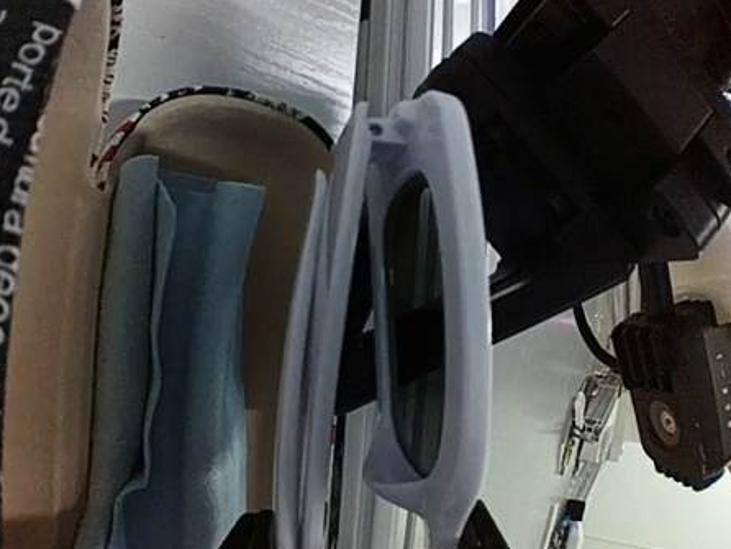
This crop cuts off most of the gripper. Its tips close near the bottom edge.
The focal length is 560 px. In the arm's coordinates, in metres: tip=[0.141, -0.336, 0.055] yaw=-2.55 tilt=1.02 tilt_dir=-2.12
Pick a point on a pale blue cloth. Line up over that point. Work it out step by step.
Pale blue cloth: at (172, 407)
Where the gripper would land: (239, 496)
Gap right in the image ≈ -0.012 m
Gap up in the image ≈ 0.022 m
Image right, in the arm's axes = (cos(yaw), sin(yaw)) = (cos(-2.55), sin(-2.55)) = (-0.830, -0.558)
Image up, in the arm's axes = (-sin(yaw), cos(yaw)) = (0.558, -0.830)
Move = gap right × image right + gap up × image up = -0.012 × (-0.830, -0.558) + 0.022 × (0.558, -0.830) = (0.022, -0.012) m
Goal = tip + move = (0.141, -0.336) + (0.022, -0.012) = (0.163, -0.348) m
Distance to move = √(0.022² + (-0.012)²) = 0.025 m
Lined up to begin with (within 0.02 m)? 0.025 ≥ 0.02, so no
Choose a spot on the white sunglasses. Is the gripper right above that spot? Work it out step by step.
White sunglasses: at (404, 358)
Where the gripper would land: (239, 496)
Gap right in the image ≈ 0.002 m
Gap up in the image ≈ 0.036 m
Image right, in the arm's axes = (cos(yaw), sin(yaw)) = (cos(-2.55), sin(-2.55)) = (-0.830, -0.558)
Image up, in the arm's axes = (-sin(yaw), cos(yaw)) = (0.558, -0.830)
Move = gap right × image right + gap up × image up = 0.002 × (-0.830, -0.558) + 0.036 × (0.558, -0.830) = (0.018, -0.031) m
Goal = tip + move = (0.141, -0.336) + (0.018, -0.031) = (0.159, -0.367) m
Distance to move = √(0.018² + (-0.031)²) = 0.036 m
Lined up (within 0.02 m)? 0.036 ≥ 0.02, so no
